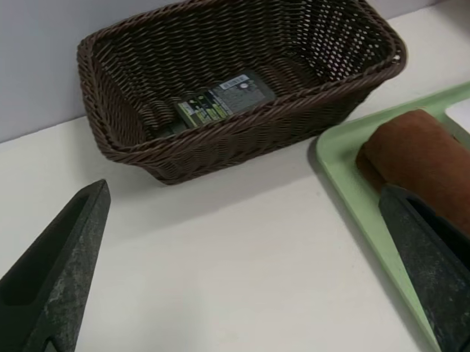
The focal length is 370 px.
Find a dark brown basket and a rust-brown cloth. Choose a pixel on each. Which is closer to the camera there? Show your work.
Dark brown basket: at (320, 47), depth ≈ 43.9 cm
Rust-brown cloth: at (413, 156), depth ≈ 31.4 cm
Compare the depths: 31.4 < 43.9
Closer: rust-brown cloth
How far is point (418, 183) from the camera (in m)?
0.31
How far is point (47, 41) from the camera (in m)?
0.41
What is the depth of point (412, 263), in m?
0.10
